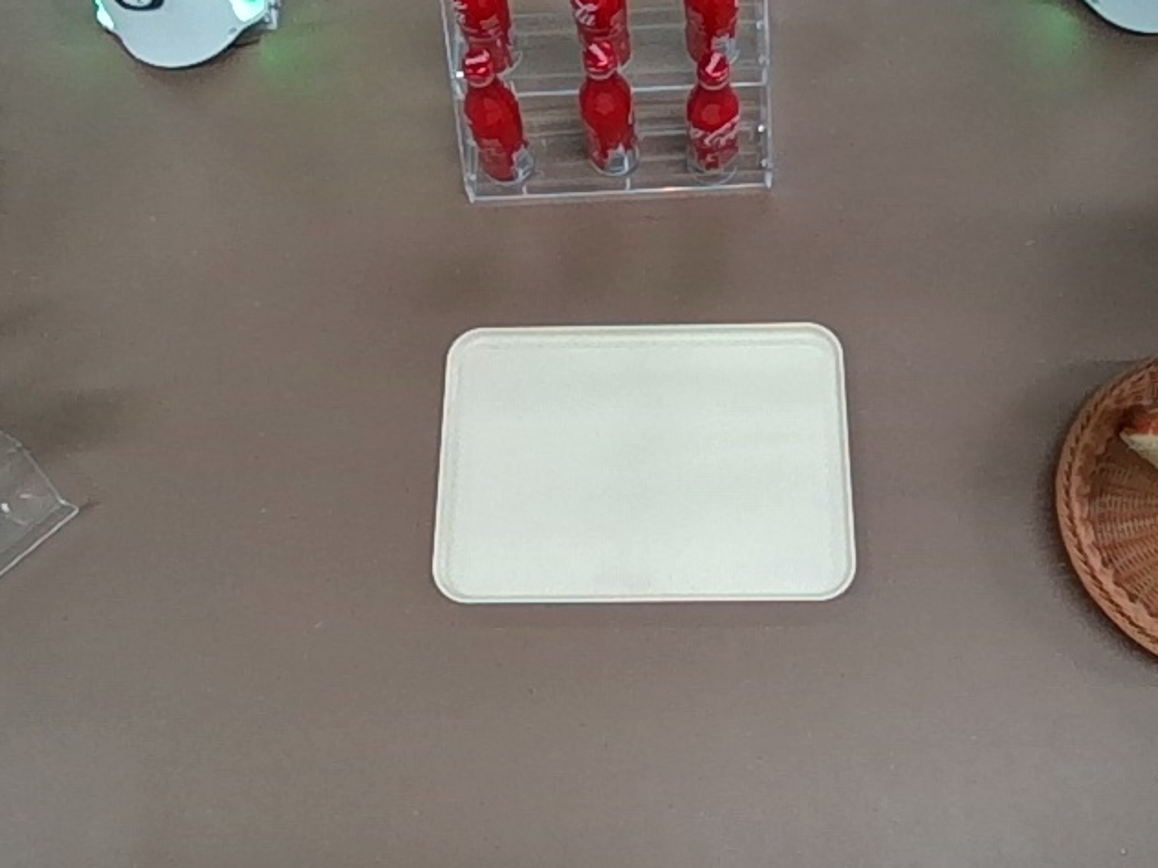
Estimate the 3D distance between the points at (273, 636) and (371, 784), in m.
0.158
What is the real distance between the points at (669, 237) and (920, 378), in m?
0.282
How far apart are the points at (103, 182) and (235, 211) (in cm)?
15.0
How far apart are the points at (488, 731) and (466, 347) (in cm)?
35.7
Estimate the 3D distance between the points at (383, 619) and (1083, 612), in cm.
61.0
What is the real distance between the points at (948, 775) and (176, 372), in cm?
79.9
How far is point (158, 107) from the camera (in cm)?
128.9
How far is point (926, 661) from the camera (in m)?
1.034
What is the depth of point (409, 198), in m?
1.236
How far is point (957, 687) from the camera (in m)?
1.026
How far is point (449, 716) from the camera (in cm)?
103.5
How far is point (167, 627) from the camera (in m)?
1.078
